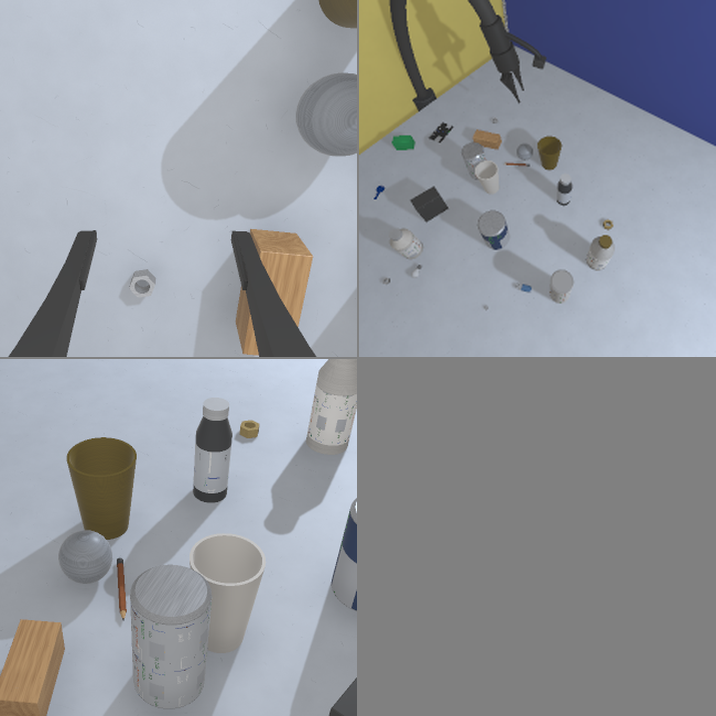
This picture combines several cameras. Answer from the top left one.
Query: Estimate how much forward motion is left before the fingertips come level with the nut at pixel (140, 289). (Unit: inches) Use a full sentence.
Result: Along the tool axis, the nut at pixel (140, 289) sits beyond the tool tip by 4.9 inches.
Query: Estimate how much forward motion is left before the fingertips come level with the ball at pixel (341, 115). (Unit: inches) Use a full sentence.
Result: Along the tool axis, the ball at pixel (341, 115) sits beyond the tool tip by 4.3 inches.
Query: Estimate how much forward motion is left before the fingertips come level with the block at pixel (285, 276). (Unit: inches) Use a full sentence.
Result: Along the tool axis, the block at pixel (285, 276) sits beyond the tool tip by 3.8 inches.
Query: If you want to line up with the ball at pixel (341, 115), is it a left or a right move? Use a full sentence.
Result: Compared with the jaws, the ball at pixel (341, 115) is off to the right.
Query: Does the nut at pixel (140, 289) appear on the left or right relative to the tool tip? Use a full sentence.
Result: To center on the nut at pixel (140, 289), the arm must translate left.
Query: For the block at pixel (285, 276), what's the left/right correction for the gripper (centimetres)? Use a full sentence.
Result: Centering the tool tip on the block at pixel (285, 276) calls for a sideways translation of 8.7 centimetres right.
